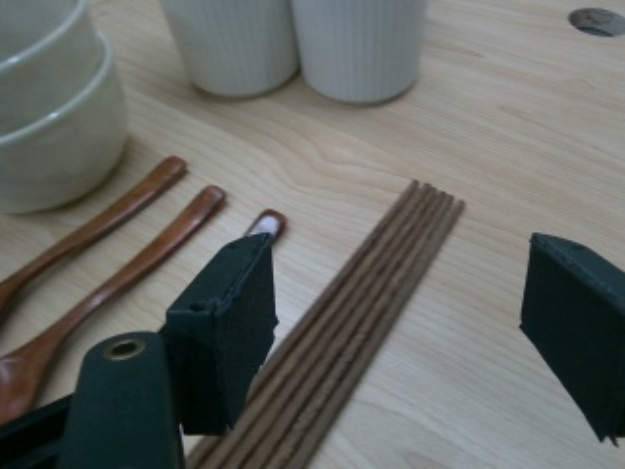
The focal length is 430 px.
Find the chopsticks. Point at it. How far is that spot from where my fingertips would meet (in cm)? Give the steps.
Where the fingertips would meet: at (395, 259), depth ≈ 11.2 cm
Chopsticks: at (360, 301), depth ≈ 19.9 cm
Ahead = object depth − fingertip depth = 19.9 − 11.2 = 8.7 cm
Right of the fingertips ≈ -1.0 cm
Down from the fingertips ≈ 2.5 cm
Distance = √(ahead² + right² + down²) = √(8.7² + (-1.0)² + 2.5²) = 9.1 cm
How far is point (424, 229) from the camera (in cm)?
22.4
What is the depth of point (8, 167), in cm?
18.9
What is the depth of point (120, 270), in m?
0.206
